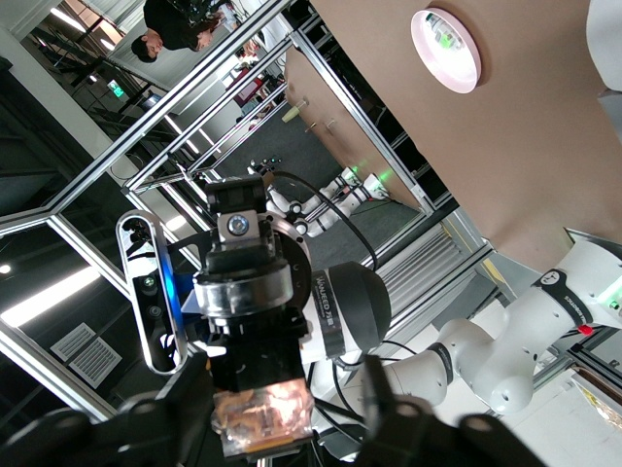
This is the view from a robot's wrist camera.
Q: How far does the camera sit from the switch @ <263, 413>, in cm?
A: 17.1
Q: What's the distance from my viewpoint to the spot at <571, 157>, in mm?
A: 651
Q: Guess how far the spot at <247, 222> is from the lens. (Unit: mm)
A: 189
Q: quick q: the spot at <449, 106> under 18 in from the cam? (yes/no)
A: no
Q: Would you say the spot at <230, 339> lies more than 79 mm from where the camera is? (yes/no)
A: yes
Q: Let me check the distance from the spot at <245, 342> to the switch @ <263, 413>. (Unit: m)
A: 0.033
